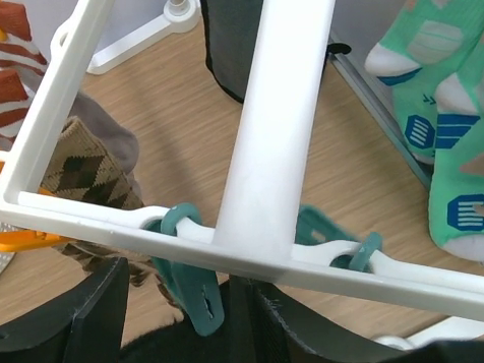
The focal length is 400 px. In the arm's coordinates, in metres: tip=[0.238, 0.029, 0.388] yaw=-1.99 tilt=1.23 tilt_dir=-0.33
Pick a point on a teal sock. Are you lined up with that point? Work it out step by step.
Teal sock: at (437, 29)
Going straight down, the gripper lands at: (177, 271)
Offset right in the image ≈ 0.207 m
Offset up in the image ≈ 0.280 m
Image right, in the arm's axes = (cos(yaw), sin(yaw)) = (cos(-1.99), sin(-1.99)) = (-0.407, -0.913)
Image up, in the arm's axes = (-sin(yaw), cos(yaw)) = (0.913, -0.407)
Move = offset right × image right + offset up × image up = 0.207 × (-0.407, -0.913) + 0.280 × (0.913, -0.407) = (0.171, -0.303) m
Goal = tip + move = (0.238, 0.029) + (0.171, -0.303) = (0.409, -0.274) m
Distance to move = √(0.171² + (-0.303)²) = 0.348 m
Lined up (within 0.02 m)? 0.348 ≥ 0.02, so no
